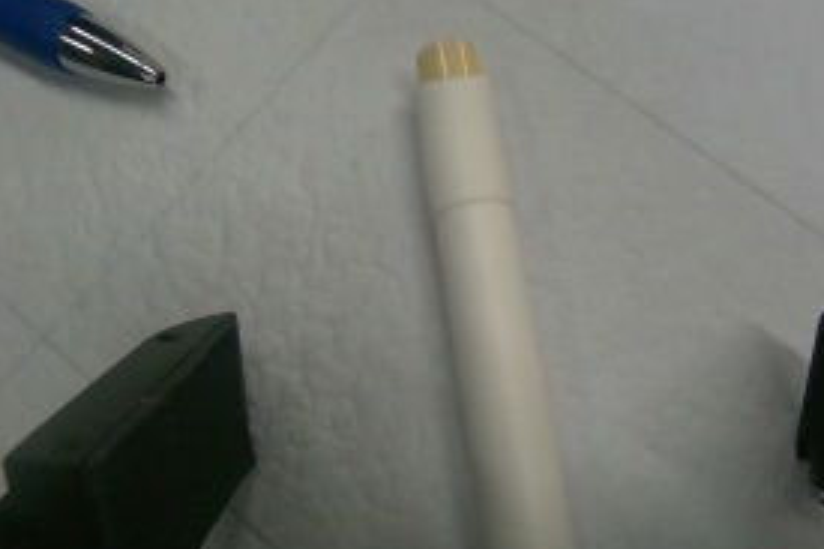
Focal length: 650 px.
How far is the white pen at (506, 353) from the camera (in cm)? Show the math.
True span ≈ 1.3 cm
Opposite edges: (455, 363), (538, 348)
Apparent span = √((538 - 455)² + (363 - 348)²) = 84 px
Distance from the camera = focal length × true span / apparent span = 650 × 1.3 / 84 = 10.1 cm
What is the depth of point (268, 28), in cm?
11.8
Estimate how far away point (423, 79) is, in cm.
10.5
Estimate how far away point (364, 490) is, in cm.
10.2
